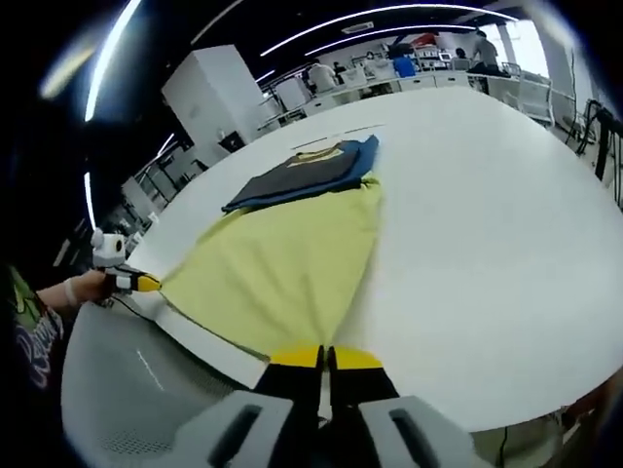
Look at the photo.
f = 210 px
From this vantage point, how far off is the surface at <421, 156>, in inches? 10.7 inches
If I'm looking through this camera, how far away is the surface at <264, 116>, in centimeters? 227.2 centimeters
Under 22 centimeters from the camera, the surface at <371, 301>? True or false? True
